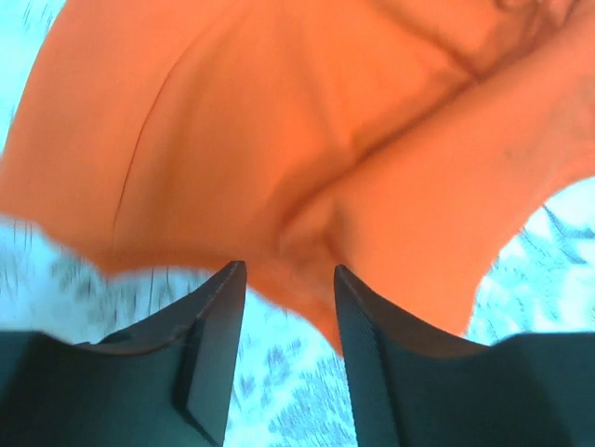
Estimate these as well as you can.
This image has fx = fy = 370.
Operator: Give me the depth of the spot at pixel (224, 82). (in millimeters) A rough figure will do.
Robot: 162 mm
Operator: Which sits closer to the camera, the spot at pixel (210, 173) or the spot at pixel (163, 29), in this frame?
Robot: the spot at pixel (163, 29)
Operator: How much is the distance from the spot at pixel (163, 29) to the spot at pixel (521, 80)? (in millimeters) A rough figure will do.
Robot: 152 mm
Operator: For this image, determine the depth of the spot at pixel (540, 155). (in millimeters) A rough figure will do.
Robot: 170 mm
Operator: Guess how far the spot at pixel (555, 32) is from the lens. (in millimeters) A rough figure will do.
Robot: 153 mm
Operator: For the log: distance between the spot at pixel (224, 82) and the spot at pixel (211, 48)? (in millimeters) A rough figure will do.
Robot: 14 mm
